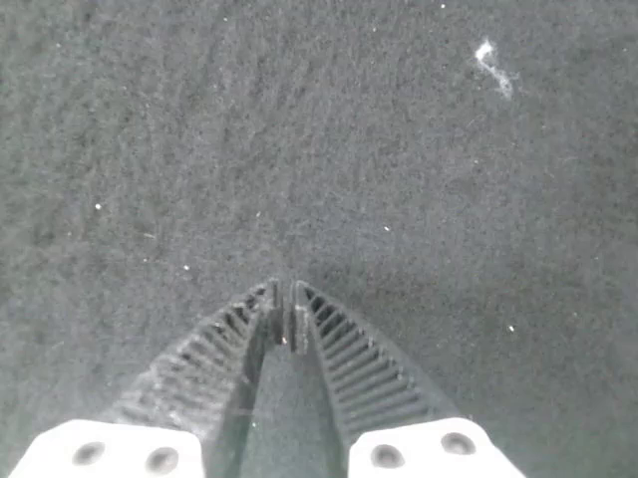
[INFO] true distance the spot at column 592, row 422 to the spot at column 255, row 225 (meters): 0.115
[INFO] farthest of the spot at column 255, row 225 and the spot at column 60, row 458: spot at column 255, row 225
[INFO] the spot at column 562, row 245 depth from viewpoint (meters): 0.137
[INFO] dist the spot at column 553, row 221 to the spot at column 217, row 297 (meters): 0.103
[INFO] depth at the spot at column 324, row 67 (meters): 0.140
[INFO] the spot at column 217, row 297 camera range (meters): 0.133
